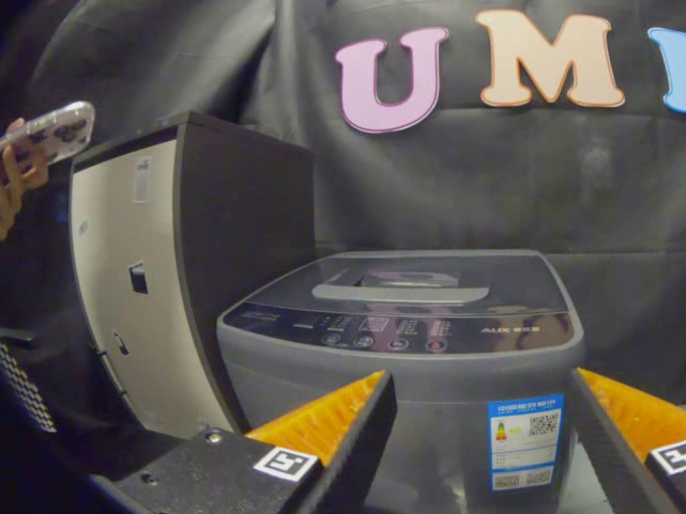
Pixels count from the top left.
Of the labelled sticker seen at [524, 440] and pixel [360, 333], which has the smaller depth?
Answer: Looking at the labelled sticker seen at [524, 440] and pixel [360, 333], the camera sits closer to the labelled sticker seen at [524, 440].
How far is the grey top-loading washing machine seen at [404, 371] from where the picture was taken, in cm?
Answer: Along the camera's viewing axis, the grey top-loading washing machine seen at [404, 371] is 24.4 cm out.
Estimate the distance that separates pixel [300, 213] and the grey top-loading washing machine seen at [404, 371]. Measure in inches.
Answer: Pixel [300, 213] and the grey top-loading washing machine seen at [404, 371] sit about 15.4 in from each other.
